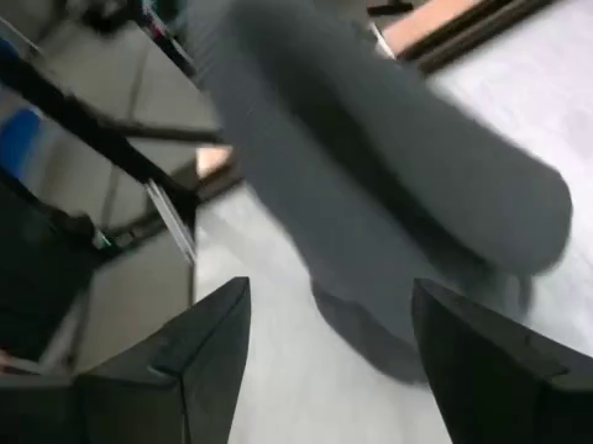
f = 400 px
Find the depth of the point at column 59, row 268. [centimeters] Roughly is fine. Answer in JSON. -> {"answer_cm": 231}
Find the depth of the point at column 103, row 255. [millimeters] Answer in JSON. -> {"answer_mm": 831}
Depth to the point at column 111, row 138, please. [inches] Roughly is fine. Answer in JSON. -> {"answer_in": 25}
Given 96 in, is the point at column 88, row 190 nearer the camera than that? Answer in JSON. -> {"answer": false}
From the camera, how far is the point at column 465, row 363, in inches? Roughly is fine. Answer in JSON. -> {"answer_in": 3}
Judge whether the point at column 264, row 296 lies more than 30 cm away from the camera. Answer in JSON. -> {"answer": true}
